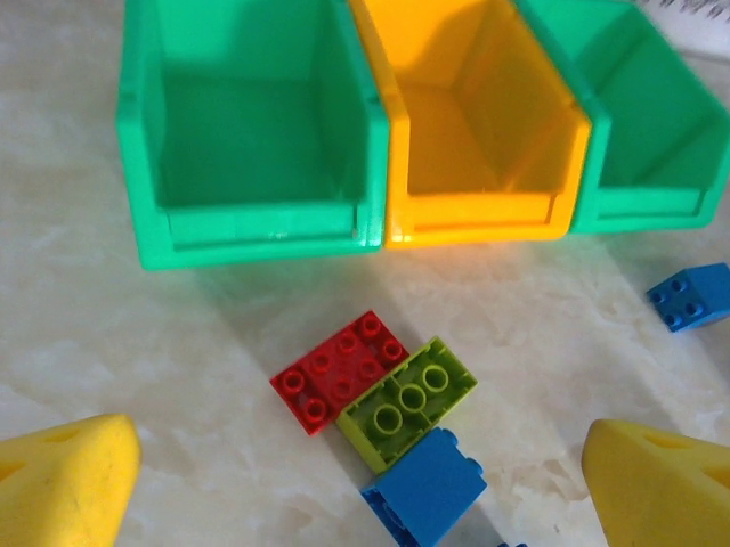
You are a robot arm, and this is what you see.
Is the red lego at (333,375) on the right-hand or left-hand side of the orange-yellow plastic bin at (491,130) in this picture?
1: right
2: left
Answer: 2: left
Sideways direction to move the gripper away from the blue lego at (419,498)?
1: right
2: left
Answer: 2: left
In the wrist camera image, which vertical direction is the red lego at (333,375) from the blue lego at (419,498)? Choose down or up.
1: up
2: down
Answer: 1: up
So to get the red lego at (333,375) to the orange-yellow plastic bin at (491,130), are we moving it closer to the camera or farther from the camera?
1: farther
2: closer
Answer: 1: farther
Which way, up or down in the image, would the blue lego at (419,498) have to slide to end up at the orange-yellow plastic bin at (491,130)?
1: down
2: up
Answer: 2: up
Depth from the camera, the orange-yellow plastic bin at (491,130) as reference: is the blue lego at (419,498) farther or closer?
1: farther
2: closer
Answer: 2: closer
